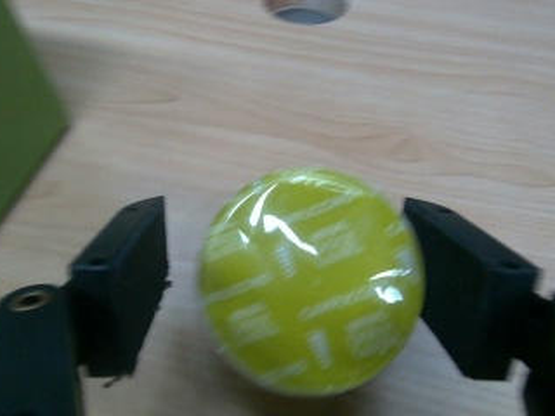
[INFO] Distance (the spot at (x=16, y=316), the desk at (x=432, y=111)): 17.7 cm
[INFO] camera range to the spot at (x=515, y=111): 18.1 cm
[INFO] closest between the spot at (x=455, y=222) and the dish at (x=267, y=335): not in the image
